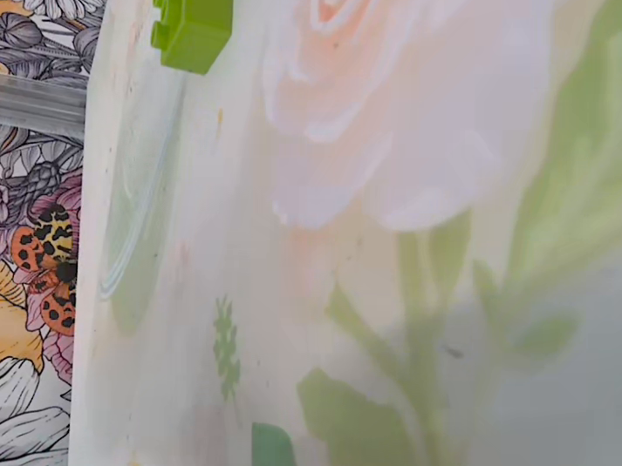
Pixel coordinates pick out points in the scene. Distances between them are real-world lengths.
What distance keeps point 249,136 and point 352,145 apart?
67 millimetres

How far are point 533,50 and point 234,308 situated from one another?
0.122m

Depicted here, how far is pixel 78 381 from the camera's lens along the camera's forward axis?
54.8cm

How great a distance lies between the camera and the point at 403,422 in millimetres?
112

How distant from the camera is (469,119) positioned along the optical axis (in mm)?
109

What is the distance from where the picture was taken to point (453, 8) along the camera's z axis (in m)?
0.117

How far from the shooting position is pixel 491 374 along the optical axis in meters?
0.096

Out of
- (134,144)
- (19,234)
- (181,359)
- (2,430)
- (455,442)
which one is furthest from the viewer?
(19,234)

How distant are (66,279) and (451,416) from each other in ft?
2.068

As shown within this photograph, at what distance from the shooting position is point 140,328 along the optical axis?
1.026 ft

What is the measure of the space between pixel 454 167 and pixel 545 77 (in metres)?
0.020

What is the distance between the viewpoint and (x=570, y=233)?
88mm

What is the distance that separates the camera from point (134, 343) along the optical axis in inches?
12.85

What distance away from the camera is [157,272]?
0.295m

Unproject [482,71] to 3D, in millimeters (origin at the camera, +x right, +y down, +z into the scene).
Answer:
(27, -24, 108)

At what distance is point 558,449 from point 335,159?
8.2 cm

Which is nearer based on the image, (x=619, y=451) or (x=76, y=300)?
(x=619, y=451)

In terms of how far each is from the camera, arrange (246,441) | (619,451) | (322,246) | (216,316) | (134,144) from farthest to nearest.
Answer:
1. (134,144)
2. (216,316)
3. (246,441)
4. (322,246)
5. (619,451)

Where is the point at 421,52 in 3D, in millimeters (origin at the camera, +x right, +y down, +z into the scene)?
(20, -31, 124)

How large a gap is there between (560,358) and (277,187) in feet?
0.340

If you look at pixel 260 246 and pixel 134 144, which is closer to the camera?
pixel 260 246

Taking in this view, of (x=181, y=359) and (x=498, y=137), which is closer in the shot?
(x=498, y=137)

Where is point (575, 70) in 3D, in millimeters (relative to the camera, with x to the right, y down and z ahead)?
(35, -20, 92)
